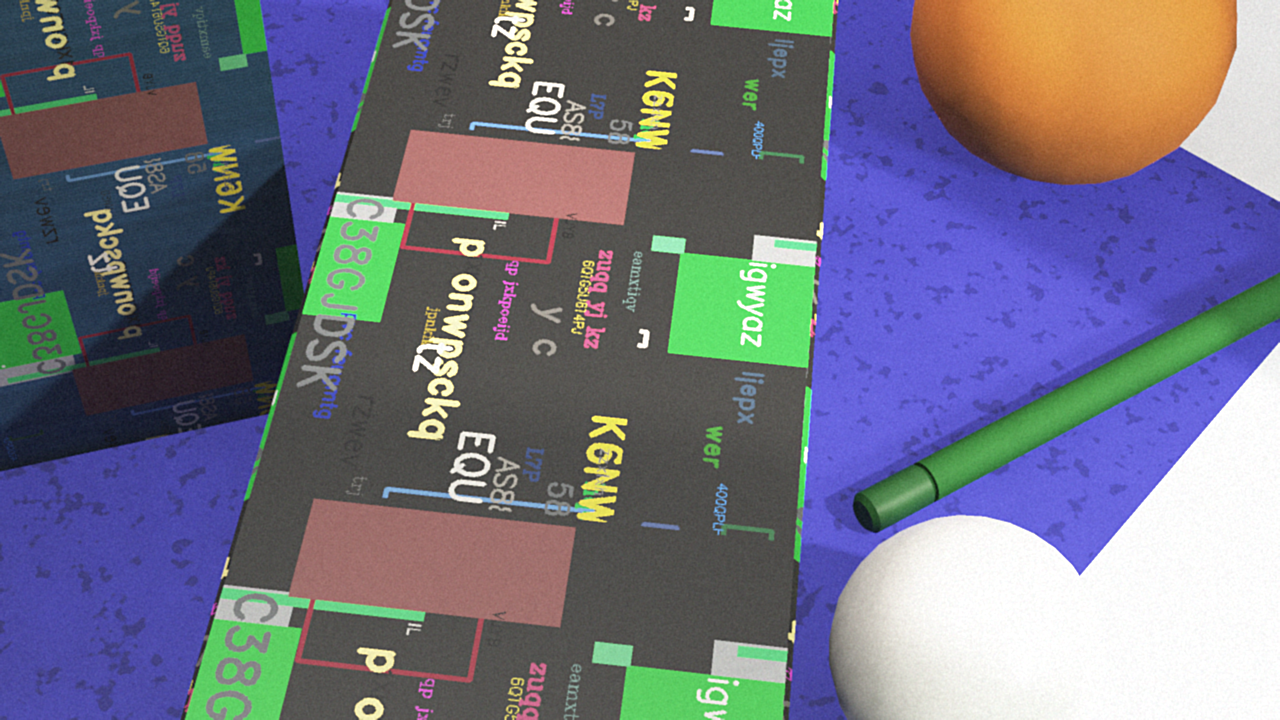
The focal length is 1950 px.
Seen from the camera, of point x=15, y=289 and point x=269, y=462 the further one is point x=15, y=289.
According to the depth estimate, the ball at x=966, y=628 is 11.3 inches from the camera.
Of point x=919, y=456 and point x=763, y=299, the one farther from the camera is point x=919, y=456.
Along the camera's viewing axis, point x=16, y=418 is 13.3 inches out.
